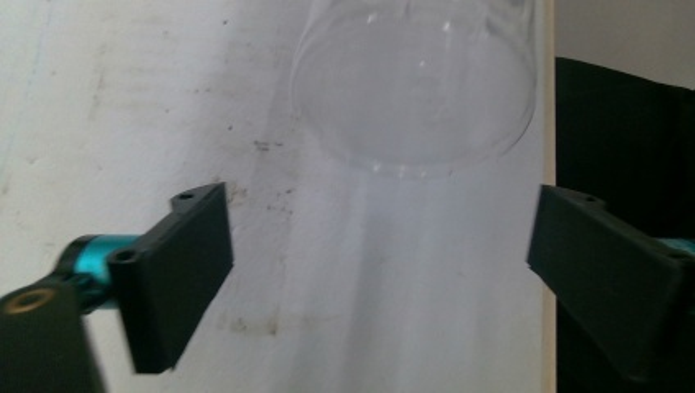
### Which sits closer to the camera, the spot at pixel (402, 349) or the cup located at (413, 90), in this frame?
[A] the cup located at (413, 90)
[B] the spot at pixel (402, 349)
B

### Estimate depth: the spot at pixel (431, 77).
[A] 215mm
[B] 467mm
A

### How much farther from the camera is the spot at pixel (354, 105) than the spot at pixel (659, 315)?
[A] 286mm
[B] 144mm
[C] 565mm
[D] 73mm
B

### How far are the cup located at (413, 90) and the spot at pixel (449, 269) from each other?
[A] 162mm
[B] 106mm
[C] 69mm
B

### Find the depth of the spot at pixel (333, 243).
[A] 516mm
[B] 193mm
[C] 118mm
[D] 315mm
B

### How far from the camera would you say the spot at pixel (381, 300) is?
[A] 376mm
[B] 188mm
B

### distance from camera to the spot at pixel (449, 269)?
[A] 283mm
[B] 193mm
B

